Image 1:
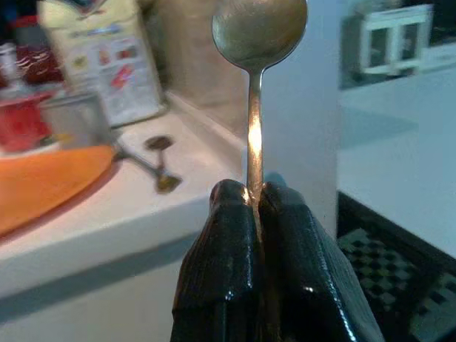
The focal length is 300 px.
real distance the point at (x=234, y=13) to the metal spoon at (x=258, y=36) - 0.5 in
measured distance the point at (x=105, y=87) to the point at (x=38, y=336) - 14.1 in
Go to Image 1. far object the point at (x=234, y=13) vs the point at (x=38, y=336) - the point at (x=38, y=336)
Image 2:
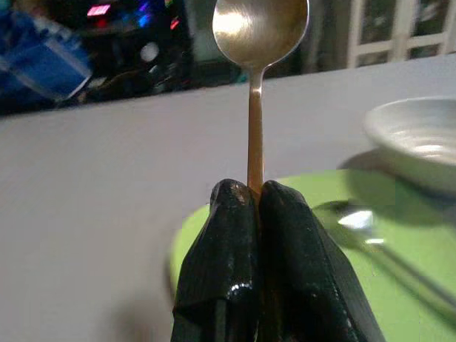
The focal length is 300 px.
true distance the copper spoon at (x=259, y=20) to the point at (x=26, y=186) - 15.1 in
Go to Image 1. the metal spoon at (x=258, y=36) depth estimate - 4.6 in
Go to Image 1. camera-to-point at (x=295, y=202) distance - 3.0 in
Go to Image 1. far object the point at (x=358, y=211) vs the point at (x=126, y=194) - the point at (x=358, y=211)
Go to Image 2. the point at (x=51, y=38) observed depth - 29.0 in
